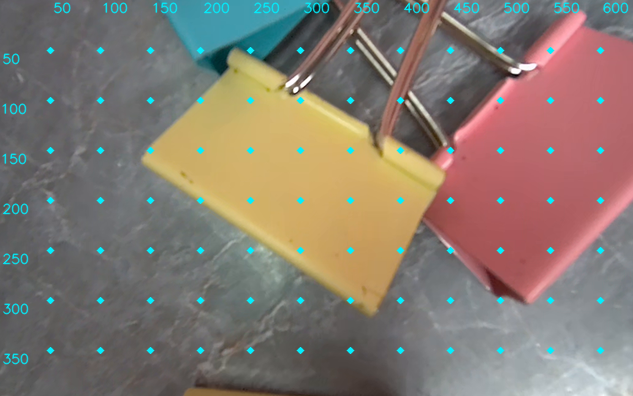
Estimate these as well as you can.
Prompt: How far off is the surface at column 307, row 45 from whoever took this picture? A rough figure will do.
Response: 101 millimetres

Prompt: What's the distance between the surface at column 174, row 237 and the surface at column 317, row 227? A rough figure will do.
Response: 43 millimetres

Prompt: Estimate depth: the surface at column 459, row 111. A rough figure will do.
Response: 101 millimetres

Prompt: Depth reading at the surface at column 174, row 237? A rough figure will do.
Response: 100 millimetres

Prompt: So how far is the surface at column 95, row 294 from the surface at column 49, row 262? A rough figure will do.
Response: 15 millimetres

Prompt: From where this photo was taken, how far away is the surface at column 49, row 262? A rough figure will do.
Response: 101 millimetres

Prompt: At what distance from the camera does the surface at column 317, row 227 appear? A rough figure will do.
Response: 76 millimetres

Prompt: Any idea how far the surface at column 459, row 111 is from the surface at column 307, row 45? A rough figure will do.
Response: 39 millimetres

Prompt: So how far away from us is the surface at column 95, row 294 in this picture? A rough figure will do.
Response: 100 millimetres

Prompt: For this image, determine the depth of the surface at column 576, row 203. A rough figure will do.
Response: 79 millimetres

